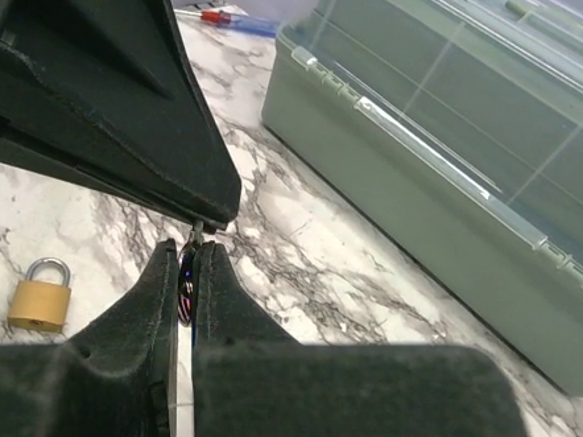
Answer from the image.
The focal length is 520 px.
the small brass padlock breadth - 3.7 cm
range to the small brass padlock - 34.8 cm
